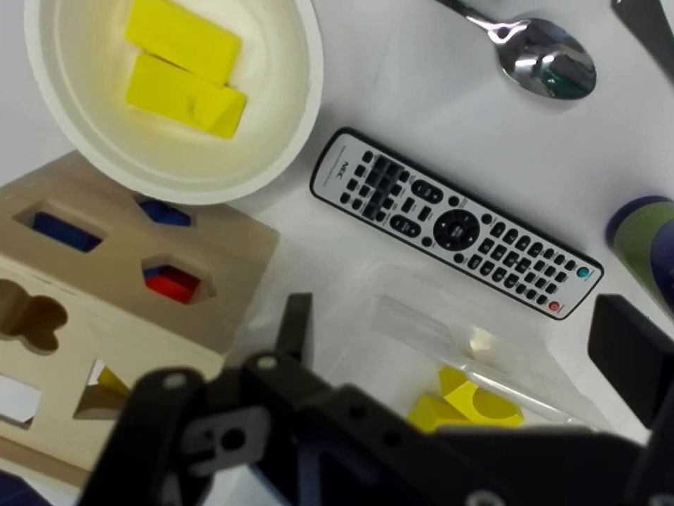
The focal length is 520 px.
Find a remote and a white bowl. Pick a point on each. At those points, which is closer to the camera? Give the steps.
Remote: pixel (385, 184), depth: about 32.5 cm
White bowl: pixel (279, 150), depth: about 28.5 cm
Depths: 28.5 < 32.5
Closer: white bowl
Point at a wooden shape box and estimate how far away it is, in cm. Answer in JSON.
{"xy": [181, 232], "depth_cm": 30.8}
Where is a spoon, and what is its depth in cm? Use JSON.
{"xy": [543, 59], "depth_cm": 29.0}
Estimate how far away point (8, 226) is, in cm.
24.3
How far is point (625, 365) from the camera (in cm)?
13.9
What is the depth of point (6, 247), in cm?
23.2
